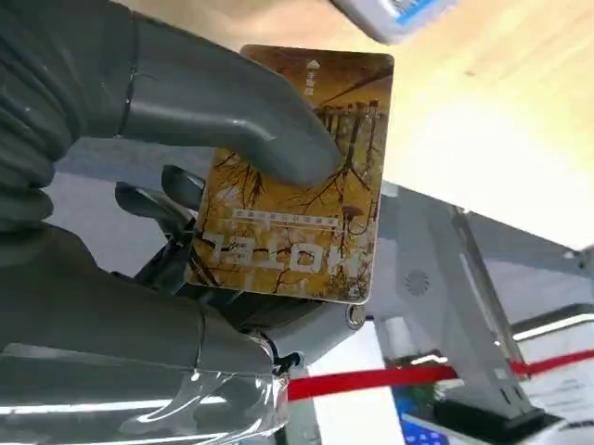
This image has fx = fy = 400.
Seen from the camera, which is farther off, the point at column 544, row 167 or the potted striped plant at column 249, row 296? This photo doesn't show any potted striped plant.
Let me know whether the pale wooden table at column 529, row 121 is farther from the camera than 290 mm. No
